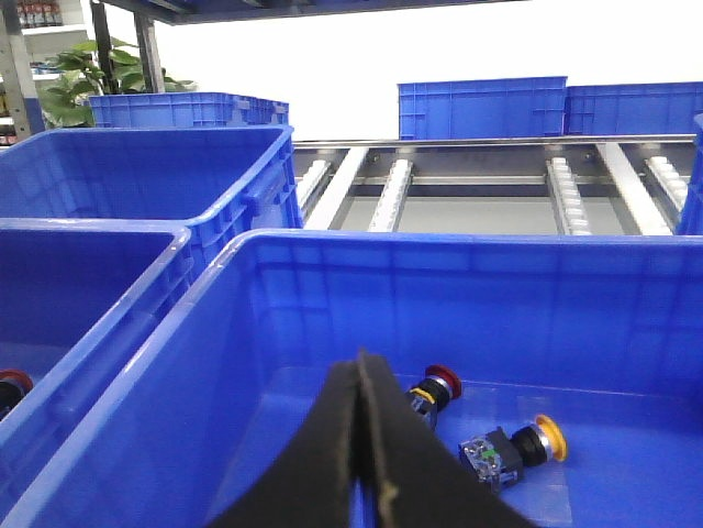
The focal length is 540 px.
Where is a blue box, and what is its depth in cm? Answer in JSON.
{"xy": [501, 107], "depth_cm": 141.2}
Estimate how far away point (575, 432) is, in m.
0.470
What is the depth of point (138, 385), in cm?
34.0
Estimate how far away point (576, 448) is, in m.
0.457
